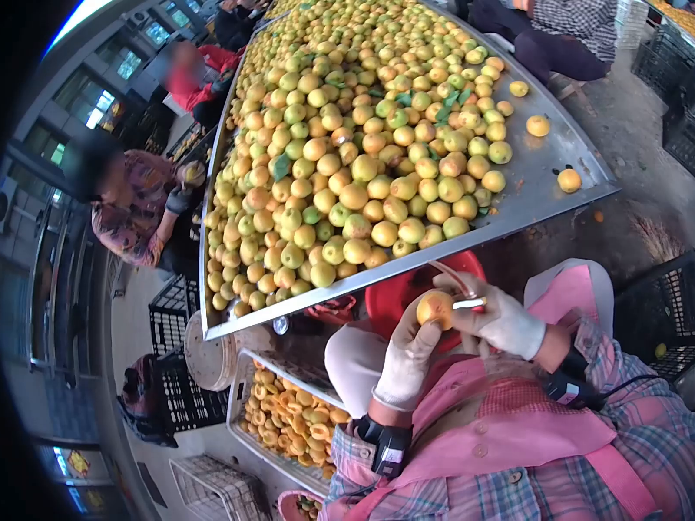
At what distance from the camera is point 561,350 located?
222 mm

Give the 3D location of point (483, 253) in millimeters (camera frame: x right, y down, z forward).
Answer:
(421, -23, 758)

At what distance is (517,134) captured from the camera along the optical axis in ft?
1.538

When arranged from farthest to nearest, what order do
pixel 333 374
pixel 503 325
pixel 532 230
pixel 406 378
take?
pixel 532 230, pixel 333 374, pixel 406 378, pixel 503 325

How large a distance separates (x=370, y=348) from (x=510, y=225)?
1.078ft

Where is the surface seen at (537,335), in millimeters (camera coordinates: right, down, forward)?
(205, 84, 230)

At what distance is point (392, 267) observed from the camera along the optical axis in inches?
18.53

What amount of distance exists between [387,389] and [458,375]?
189 mm

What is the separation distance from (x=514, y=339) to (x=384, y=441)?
190 mm

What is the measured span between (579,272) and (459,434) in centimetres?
33.3

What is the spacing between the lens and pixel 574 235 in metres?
0.661

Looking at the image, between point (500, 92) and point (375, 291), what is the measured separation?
2.177ft

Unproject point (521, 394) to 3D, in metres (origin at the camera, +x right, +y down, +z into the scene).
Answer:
(0.231, 0.189, 0.276)

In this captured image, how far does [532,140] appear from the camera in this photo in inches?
17.66

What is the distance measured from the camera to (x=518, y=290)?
0.704m

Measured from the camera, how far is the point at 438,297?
11.27 inches

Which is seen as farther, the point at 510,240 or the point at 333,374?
the point at 510,240

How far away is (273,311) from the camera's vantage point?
1.835 feet

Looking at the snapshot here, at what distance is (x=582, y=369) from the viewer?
0.202 m

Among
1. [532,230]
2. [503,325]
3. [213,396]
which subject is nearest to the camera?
[503,325]

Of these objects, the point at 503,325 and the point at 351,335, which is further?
the point at 351,335

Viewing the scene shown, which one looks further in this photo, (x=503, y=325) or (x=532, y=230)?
(x=532, y=230)

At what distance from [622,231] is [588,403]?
0.827m
